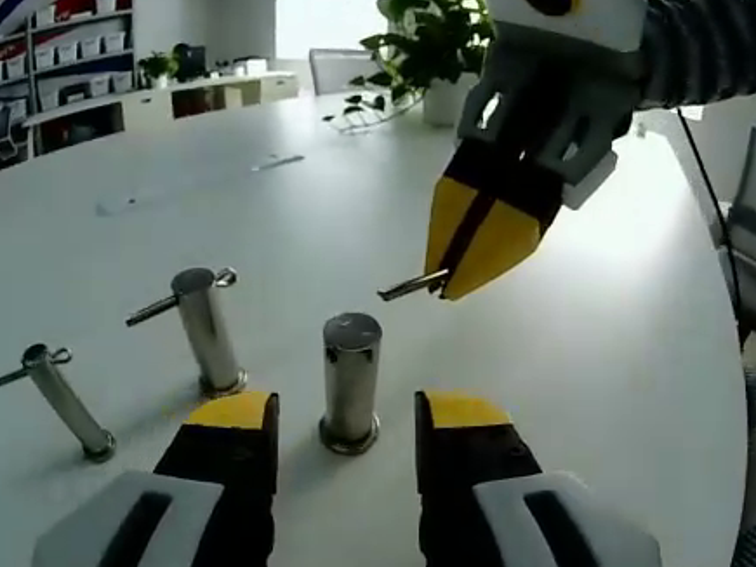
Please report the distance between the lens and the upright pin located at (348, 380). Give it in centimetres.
11.8

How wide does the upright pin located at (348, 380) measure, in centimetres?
1.8

